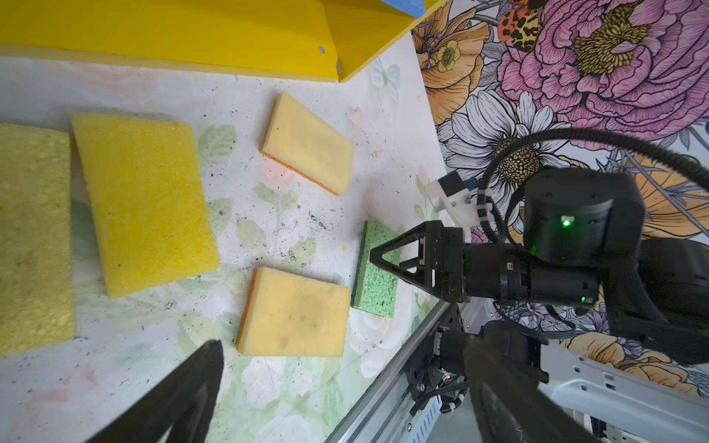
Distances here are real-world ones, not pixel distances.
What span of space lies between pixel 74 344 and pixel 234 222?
0.12m

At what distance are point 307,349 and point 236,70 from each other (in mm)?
273

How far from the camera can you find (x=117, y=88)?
19.2 cm

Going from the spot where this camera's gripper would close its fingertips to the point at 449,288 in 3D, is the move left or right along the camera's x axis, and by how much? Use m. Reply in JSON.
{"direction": "right", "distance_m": 0.105}

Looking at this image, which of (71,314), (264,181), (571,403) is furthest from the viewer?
(571,403)

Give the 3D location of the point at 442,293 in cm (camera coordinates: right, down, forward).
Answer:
(9.9, 7.7, 25.5)

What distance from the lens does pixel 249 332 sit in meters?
0.21

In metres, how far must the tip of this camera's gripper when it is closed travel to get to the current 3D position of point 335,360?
0.23

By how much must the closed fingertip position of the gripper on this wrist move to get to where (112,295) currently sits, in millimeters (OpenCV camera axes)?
(-151, -1, 68)

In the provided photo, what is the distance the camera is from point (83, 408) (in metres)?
0.16

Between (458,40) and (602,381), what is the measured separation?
0.65m

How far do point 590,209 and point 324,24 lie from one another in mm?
365

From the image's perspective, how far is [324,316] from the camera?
266 millimetres

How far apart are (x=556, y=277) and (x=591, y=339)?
52.1 centimetres

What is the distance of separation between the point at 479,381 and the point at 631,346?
718 mm

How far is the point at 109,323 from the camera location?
16.9 cm

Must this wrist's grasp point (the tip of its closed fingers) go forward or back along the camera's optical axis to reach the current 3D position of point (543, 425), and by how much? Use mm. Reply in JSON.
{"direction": "back", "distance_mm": 32}

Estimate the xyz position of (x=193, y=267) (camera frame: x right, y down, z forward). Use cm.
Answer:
(-11.7, 3.9, 19.1)

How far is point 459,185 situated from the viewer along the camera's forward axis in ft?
1.00

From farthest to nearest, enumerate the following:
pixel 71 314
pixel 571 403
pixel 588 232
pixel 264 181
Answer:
pixel 571 403, pixel 264 181, pixel 588 232, pixel 71 314

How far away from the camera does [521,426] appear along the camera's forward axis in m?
0.07

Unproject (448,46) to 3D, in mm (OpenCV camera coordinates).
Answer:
(252, -381, 609)

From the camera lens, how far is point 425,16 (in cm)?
27.6

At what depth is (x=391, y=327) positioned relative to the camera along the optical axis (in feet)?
1.22

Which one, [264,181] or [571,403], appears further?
[571,403]

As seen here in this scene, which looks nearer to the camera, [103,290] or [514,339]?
[103,290]

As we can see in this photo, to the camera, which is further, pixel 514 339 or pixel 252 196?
pixel 514 339
